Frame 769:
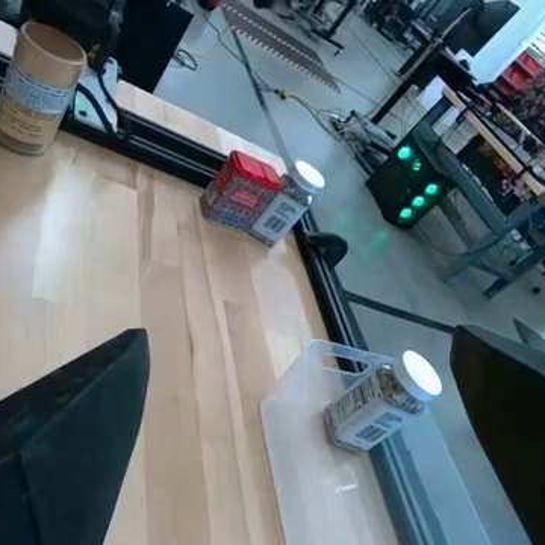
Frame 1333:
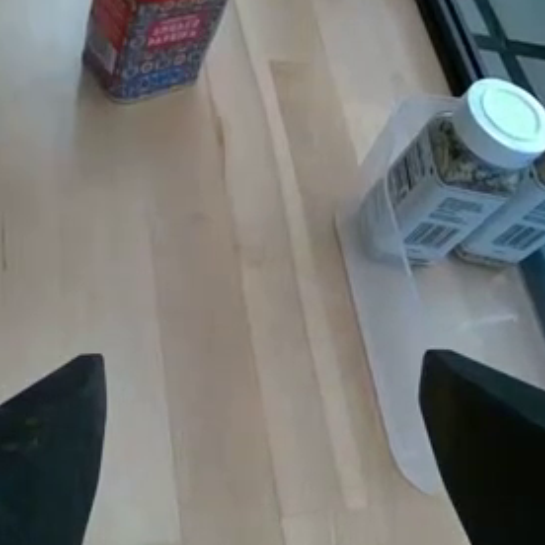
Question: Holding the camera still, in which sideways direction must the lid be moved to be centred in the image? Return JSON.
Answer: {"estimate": "left"}

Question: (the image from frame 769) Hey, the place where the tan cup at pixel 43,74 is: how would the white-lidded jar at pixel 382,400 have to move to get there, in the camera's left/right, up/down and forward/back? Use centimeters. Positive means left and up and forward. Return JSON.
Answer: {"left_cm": 29.6, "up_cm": 28.4, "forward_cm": 1.7}

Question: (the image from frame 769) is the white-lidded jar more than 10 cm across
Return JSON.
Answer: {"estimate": false}

